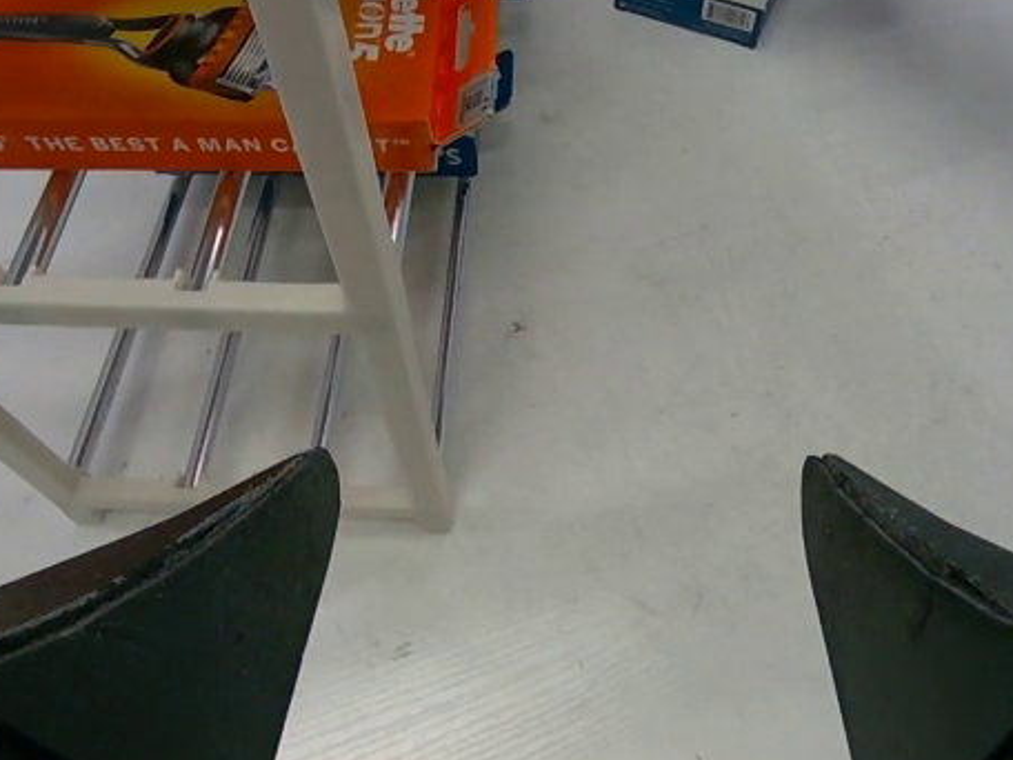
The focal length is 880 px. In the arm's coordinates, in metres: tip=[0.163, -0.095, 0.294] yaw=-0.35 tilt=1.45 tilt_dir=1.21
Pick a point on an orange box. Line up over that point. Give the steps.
Orange box: at (69, 47)
Going straight down, the gripper lands at: (553, 743)
Error right in the image ≈ -0.174 m
Error up in the image ≈ 0.180 m
Image right, in the arm's axes = (cos(yaw), sin(yaw)) = (cos(-0.35), sin(-0.35)) = (0.939, -0.343)
Image up, in the arm's axes = (-sin(yaw), cos(yaw)) = (0.343, 0.939)
Move = error right · image right + error up · image up = -0.174 · (0.939, -0.343) + 0.180 · (0.343, 0.939) = (-0.102, 0.229) m
Goal = tip + move = (0.163, -0.095) + (-0.102, 0.229) = (0.061, 0.134) m
Distance to move = √((-0.102)² + 0.229²) = 0.251 m
Already lined up (within 0.02 m)? 0.251 ≥ 0.02, so no
